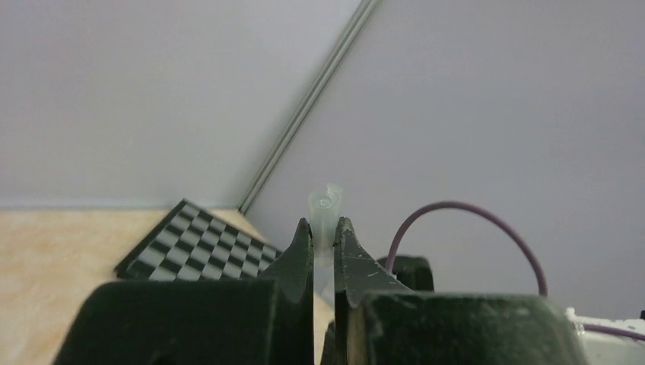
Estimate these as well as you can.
Tell me the distance between pixel (436,151) and pixel (495,274). Measure in cm. No need to be exact.

30

Could you check which is nearer to the camera, pixel (62,242) or pixel (144,234)?

pixel (62,242)

Distance, pixel (82,245) to pixel (50,122) in cm? No need to be exact.

20

Checking: how far is pixel (495,274) from my camera right now in cm? No need to be exact.

70

Say the depth of pixel (50,122). Measure in cm. No need to be exact.

50

Can you measure pixel (144,234) to pixel (62,242) in cm? No need to be exact.

14

Relative to the camera, is pixel (363,196) farther off than pixel (82,245)? Answer yes or no.

yes

Where along the depth axis is pixel (436,151), counting from the camera in cm? No need to be exact.

77

